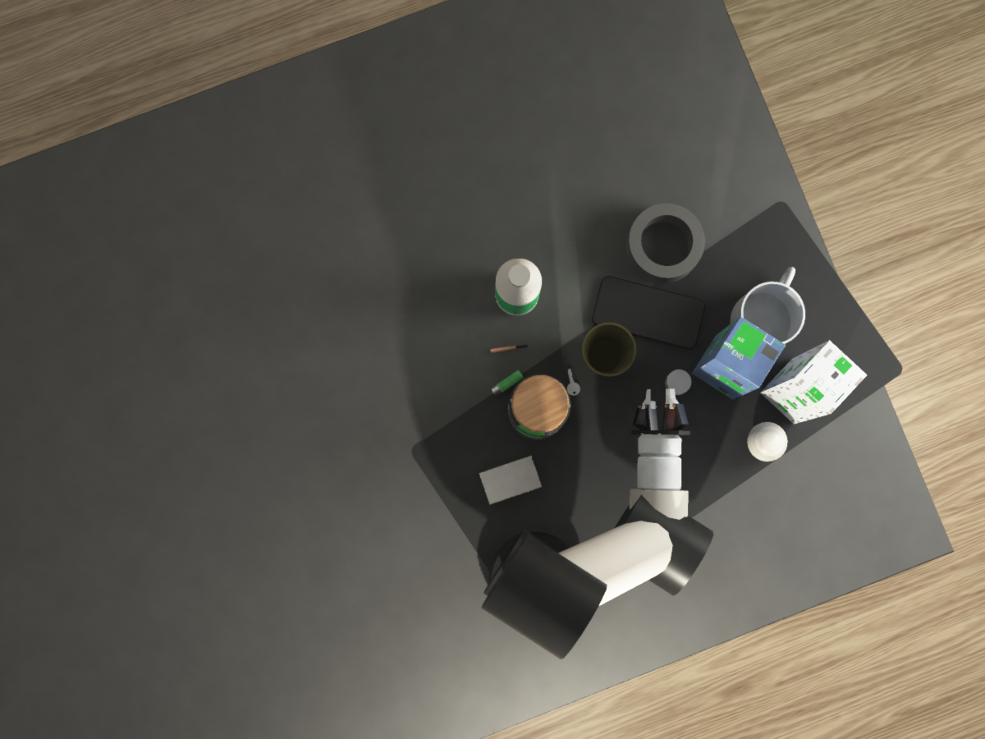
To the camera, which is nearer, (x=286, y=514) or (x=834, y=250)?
(x=286, y=514)

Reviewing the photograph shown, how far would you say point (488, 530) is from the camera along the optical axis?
190.3 centimetres

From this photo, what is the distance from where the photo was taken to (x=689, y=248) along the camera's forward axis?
6.355 ft

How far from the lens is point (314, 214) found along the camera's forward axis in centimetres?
195.3

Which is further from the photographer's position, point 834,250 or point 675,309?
point 834,250

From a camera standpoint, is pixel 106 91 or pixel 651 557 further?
pixel 106 91

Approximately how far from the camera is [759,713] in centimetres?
262.0

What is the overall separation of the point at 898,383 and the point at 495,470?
1.167 m

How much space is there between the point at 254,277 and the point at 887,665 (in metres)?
1.533

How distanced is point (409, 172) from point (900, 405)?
1266mm

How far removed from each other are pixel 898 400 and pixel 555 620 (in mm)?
1433

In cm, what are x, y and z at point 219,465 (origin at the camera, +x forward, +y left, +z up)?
(191.3, 40.2, -14.1)

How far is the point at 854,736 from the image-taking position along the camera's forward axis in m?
2.616

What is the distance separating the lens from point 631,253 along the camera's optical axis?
1899 millimetres

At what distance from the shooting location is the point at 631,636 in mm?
1888

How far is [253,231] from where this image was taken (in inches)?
76.79

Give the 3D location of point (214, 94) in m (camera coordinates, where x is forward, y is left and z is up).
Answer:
(1.973, 0.422, 0.417)
